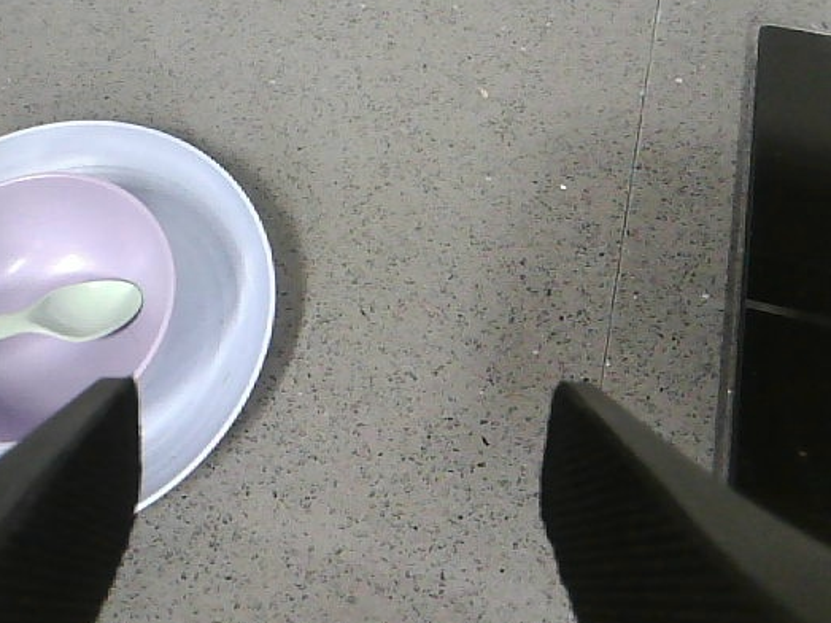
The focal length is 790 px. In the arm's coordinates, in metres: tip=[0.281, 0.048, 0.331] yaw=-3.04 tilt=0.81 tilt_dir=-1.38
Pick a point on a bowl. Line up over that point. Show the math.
Bowl: at (37, 234)
Spot straight below the gripper: (386, 547)
Error right in the image ≈ -0.179 m
Error up in the image ≈ 0.149 m
Image right, in the arm's axes = (cos(yaw), sin(yaw)) = (cos(-3.04), sin(-3.04)) = (-0.995, -0.101)
Image up, in the arm's axes = (-sin(yaw), cos(yaw)) = (0.101, -0.995)
Move = error right × image right + error up × image up = -0.179 × (-0.995, -0.101) + 0.149 × (0.101, -0.995) = (0.193, -0.130) m
New position = tip + move = (0.281, 0.048) + (0.193, -0.130) = (0.474, -0.082) m
Distance to move = √(0.193² + (-0.130)²) = 0.233 m
Lined up before moving (within 0.02 m)? 0.233 ≥ 0.02, so no
